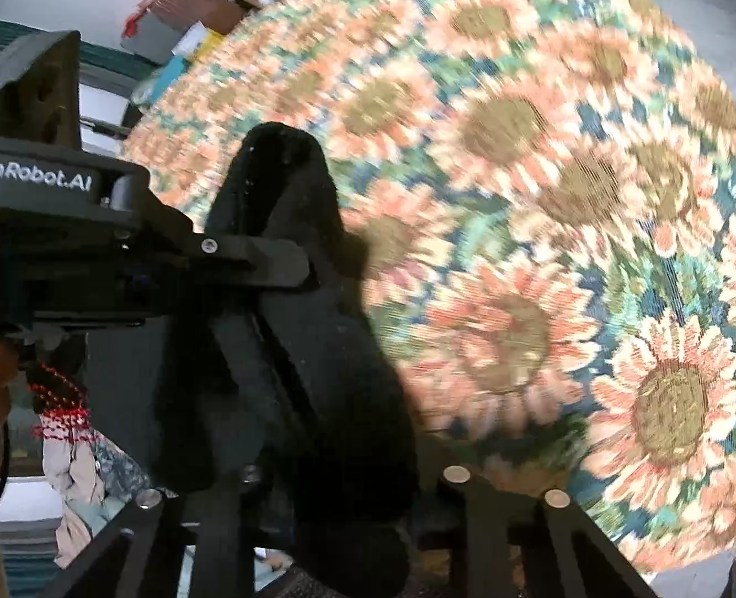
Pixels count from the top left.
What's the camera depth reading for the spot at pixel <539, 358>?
128mm.
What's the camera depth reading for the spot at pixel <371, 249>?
176mm.
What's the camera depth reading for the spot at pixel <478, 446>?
135mm.
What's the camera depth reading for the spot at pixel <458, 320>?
148mm.
